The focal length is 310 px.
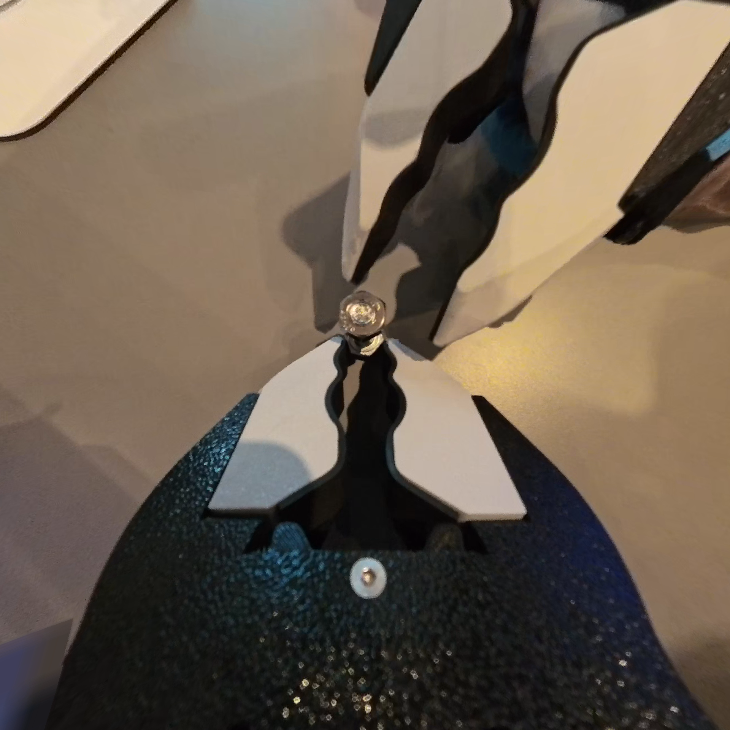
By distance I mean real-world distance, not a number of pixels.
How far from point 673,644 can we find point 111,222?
32.1 centimetres

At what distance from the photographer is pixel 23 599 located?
0.127m

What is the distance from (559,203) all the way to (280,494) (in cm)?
9.7

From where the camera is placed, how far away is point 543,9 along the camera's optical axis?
9.0 cm

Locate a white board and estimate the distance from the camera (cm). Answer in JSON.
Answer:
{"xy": [51, 59], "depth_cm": 17.8}

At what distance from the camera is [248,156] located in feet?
0.556

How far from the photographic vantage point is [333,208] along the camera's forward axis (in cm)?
16.3

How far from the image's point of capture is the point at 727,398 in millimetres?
143

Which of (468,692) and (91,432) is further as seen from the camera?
(91,432)

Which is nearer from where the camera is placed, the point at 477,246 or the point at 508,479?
the point at 508,479

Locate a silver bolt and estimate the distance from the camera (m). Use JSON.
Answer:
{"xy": [361, 316], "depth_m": 0.111}

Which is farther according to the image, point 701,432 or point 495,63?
point 701,432

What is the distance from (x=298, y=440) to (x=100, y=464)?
0.120 metres

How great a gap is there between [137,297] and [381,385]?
0.428ft

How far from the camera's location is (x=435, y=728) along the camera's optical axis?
3.6 centimetres

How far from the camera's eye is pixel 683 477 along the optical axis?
136 mm

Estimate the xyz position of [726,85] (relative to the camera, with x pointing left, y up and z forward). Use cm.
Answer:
(-7.6, 5.9, 6.5)

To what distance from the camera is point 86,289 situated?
154 millimetres

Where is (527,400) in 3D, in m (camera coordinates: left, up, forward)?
(-0.076, -0.017, 0.143)

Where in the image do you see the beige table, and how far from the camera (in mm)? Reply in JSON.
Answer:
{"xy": [158, 237], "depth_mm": 160}
